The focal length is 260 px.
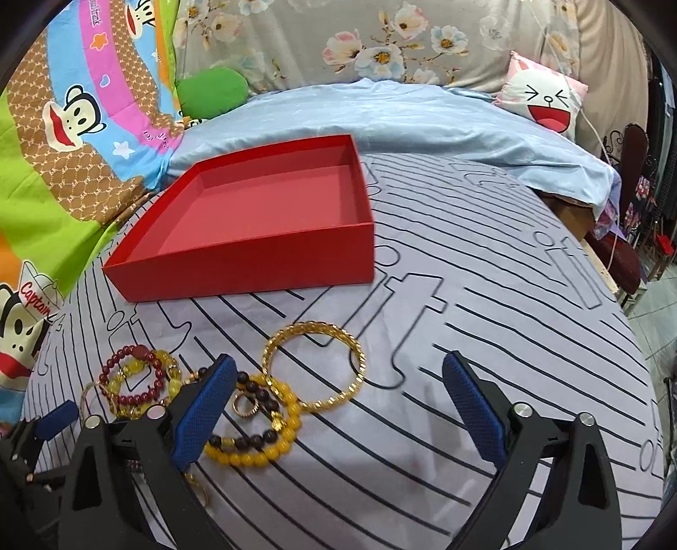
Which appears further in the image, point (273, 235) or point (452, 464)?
point (273, 235)

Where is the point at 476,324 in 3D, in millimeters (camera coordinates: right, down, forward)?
(91, 26, 156)

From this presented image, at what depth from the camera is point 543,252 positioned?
19.3 centimetres

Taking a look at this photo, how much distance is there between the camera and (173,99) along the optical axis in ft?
2.070

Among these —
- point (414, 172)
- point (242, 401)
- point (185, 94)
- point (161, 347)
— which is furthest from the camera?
point (185, 94)

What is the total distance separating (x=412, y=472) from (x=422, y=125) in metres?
0.526

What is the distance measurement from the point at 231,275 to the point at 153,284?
0.080m

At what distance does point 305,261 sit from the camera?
170mm

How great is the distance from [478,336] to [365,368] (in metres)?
0.075

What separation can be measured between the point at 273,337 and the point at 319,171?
26.2cm

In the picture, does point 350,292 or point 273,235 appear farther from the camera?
point 350,292

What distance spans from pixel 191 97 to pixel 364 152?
0.867m

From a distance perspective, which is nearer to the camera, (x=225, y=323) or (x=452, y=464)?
(x=452, y=464)

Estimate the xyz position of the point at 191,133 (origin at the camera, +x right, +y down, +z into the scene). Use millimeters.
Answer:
(-458, -465, 612)

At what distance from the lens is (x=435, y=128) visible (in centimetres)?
41.6

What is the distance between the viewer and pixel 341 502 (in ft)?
0.312

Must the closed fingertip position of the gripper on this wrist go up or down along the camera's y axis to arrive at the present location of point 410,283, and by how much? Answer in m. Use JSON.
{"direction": "up", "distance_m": 0.037}

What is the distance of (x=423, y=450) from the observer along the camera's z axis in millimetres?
109

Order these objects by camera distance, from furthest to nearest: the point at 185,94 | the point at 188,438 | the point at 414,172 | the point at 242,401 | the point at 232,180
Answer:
the point at 185,94 > the point at 232,180 > the point at 414,172 > the point at 242,401 > the point at 188,438

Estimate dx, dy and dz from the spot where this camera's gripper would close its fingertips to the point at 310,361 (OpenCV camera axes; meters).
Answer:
(-0.019, 0.010, 0.023)

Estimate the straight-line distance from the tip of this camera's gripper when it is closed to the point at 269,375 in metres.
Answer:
0.048

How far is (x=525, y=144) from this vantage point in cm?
39.2

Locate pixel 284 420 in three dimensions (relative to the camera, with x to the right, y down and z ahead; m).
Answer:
(-0.030, 0.073, 0.125)

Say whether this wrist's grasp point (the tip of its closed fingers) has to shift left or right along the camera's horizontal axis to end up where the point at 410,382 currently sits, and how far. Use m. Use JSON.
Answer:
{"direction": "right", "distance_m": 0.038}

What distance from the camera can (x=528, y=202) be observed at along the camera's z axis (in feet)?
0.866

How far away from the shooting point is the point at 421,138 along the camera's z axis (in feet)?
1.379

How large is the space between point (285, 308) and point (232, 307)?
44 millimetres
